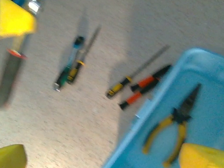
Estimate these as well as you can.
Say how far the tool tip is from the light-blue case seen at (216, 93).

Approximately 0.291 meters

